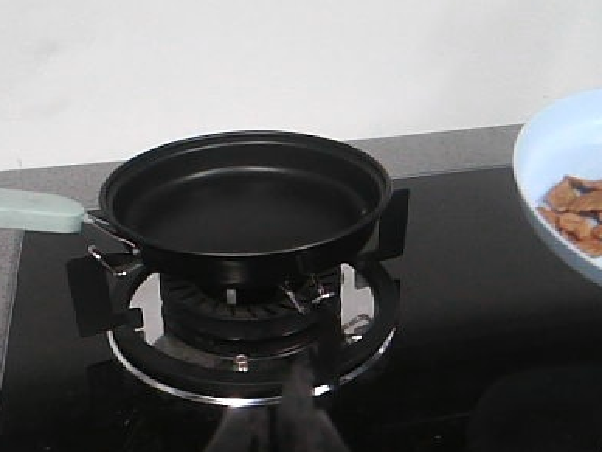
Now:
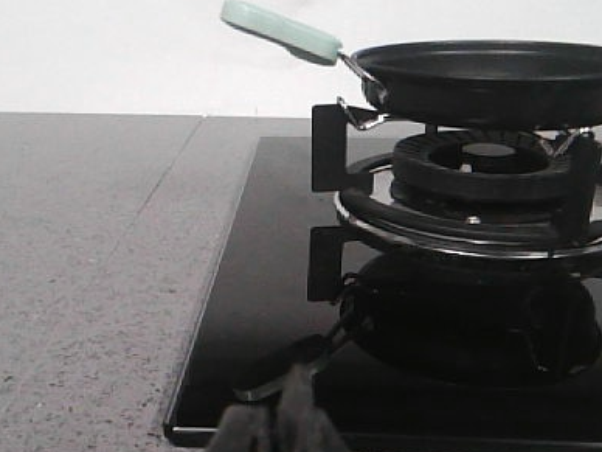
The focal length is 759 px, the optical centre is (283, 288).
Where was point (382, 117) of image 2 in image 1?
[138, 264]
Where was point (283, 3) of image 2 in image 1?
[27, 54]
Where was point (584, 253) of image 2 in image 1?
[340, 385]
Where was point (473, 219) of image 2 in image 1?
[242, 360]
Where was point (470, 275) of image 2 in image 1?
hidden
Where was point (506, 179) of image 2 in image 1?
[266, 320]
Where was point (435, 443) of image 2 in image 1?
out of view
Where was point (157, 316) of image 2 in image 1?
out of view
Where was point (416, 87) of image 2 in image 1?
[165, 257]
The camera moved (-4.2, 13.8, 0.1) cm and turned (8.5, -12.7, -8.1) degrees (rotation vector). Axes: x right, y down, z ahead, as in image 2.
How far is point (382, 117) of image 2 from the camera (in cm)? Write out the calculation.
In image 1: (138, 264)
Lens distortion: small
Without the rotation = (138, 264) rotated by (-8.5, 12.7, 8.1) degrees = (304, 368)
Parallax in y = 368 − 117 = 251 px
Pixels from centre = 368 − 288 = 80 px
Depth = (focal length × move down − pixels from centre × move ahead) ÷ parallax = (759 × 13.8 − 80 × 0.1) ÷ 251 = (10474.2 − 8) ÷ 251 = 10466.2 ÷ 251 = 41.7 cm
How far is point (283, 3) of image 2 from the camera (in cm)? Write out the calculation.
In image 1: (27, 54)
Lens distortion: small
Without the rotation = (27, 54) rotated by (-8.5, 12.7, 8.1) degrees = (234, 161)
Parallax in y = 161 − 3 = 158 px
Pixels from centre = 161 − 288 = -127 px
Depth = (focal length × move down − pixels from centre × move ahead) ÷ parallax = (759 × 13.8 − (-127) × 0.1) ÷ 158 = (10474.2 − (-12.7)) ÷ 158 = 10486.9 ÷ 158 = 66.4 cm
